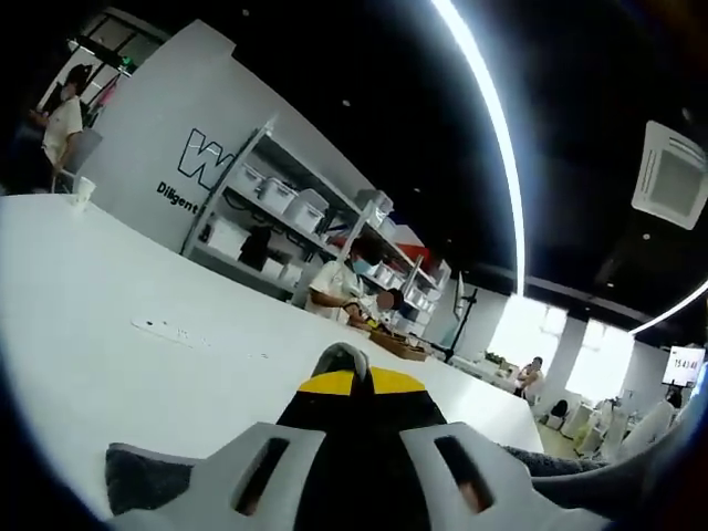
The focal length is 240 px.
Operator: If I'm looking through this camera, how far away is point [206, 403] in cm? Digits only.
Robot: 14.0
Operator: If I'm looking through this camera, how far away is point [195, 353] in cm? Digits only.
Robot: 18.7
Operator: If I'm looking through this camera, how far away is point [283, 352] in cm? Digits only.
Robot: 34.2
